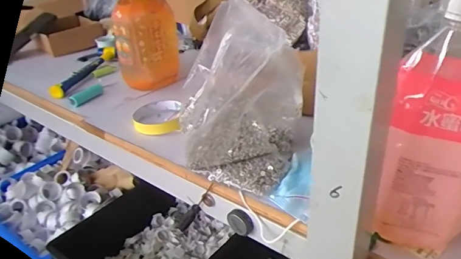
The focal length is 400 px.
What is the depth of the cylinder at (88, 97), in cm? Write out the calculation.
Endpoints: (70, 103), (103, 86)
Real size: about 6.6 cm
Size in the image = sqrt((103 - 70)^2 + (103 - 86)^2) = 37 px
Depth = focal length * real size / size in the image = 400 * 6.6 / 37 = 71.4 cm
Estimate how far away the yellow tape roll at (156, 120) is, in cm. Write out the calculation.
Endpoints: (132, 117), (178, 117)
Real size: about 7.0 cm
Size in the image = 178 - 132 = 46 px
Depth = focal length * real size / size in the image = 400 * 7.0 / 46 = 60.9 cm
